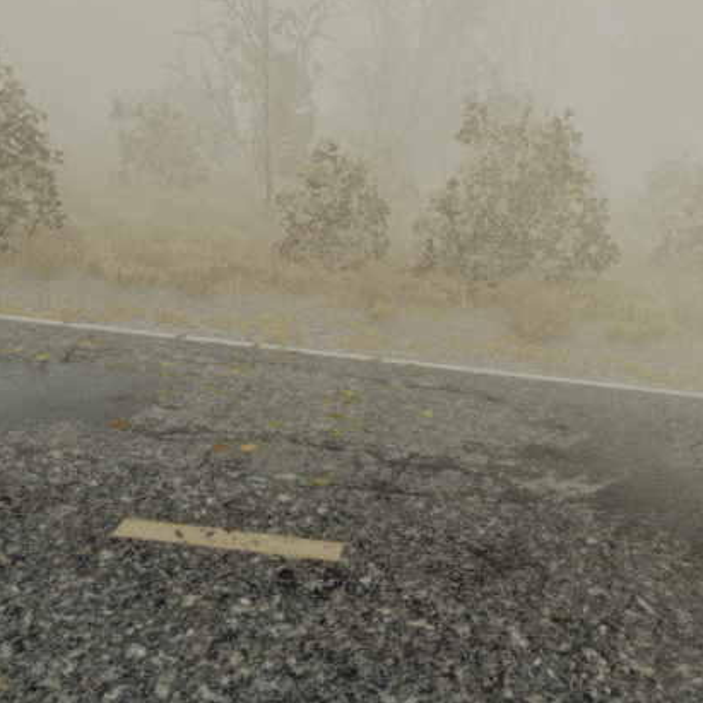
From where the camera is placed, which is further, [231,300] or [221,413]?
[231,300]

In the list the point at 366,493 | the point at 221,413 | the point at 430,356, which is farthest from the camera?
the point at 430,356

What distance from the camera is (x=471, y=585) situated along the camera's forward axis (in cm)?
331

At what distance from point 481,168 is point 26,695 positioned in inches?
380

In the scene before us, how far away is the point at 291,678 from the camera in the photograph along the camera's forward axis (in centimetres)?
272

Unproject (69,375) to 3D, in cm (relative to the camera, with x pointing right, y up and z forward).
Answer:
(-284, -28, 590)

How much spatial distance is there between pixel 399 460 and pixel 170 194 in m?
14.2

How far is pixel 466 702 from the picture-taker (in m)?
2.60

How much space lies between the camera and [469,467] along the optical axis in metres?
4.57

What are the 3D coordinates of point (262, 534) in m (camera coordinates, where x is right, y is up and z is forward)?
(-0.60, -1.26, 3.71)

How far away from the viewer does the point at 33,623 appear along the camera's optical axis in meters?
3.02

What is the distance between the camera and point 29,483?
13.6 feet

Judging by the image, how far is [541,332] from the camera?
8.52m

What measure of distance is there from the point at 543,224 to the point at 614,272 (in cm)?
283

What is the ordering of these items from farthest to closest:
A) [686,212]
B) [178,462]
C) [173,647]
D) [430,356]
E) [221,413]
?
[686,212] > [430,356] > [221,413] > [178,462] > [173,647]

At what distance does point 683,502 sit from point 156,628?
404 centimetres

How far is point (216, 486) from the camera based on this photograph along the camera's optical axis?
4.19m

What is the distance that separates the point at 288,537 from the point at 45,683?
1.49 metres

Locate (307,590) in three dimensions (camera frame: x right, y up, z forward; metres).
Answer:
(-0.27, -1.47, 3.26)

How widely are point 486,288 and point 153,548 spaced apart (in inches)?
304

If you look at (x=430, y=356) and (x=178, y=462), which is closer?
(x=178, y=462)

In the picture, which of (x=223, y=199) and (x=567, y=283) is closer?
(x=567, y=283)

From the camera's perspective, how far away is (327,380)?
6.17m
